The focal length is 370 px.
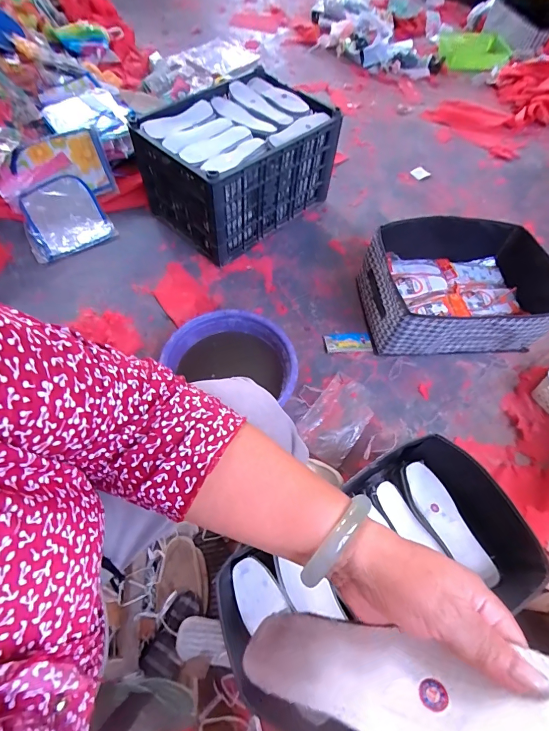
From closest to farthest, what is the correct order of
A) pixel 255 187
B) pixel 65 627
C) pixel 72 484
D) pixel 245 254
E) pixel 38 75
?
1. pixel 65 627
2. pixel 72 484
3. pixel 255 187
4. pixel 245 254
5. pixel 38 75

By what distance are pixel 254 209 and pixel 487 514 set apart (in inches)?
36.31

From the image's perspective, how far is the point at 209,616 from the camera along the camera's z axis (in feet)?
2.122

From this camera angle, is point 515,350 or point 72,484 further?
point 515,350

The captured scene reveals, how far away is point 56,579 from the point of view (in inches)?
9.03

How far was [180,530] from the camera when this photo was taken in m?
0.715

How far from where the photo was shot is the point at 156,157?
1002 mm

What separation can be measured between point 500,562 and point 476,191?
126.5cm

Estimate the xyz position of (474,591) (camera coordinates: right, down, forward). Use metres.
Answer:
(0.124, 0.141, 0.231)

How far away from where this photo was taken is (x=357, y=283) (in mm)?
1081

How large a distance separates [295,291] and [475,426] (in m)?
0.590

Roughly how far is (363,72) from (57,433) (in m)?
2.140

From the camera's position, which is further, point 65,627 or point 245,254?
point 245,254

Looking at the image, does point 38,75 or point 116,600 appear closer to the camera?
point 116,600

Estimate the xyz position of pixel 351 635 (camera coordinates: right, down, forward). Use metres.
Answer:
(0.054, 0.189, 0.260)

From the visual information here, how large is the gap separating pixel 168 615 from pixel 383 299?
0.795 m

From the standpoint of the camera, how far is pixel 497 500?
679 mm

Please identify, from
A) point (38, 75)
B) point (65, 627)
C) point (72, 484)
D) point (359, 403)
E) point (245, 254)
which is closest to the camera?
point (65, 627)

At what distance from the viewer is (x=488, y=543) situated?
68.1 centimetres

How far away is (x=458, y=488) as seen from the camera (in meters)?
0.714

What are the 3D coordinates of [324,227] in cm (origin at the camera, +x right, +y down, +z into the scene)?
(16.4, -45.4, 122.2)

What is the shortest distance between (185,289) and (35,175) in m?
0.729

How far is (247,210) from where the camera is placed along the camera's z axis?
102.9 centimetres
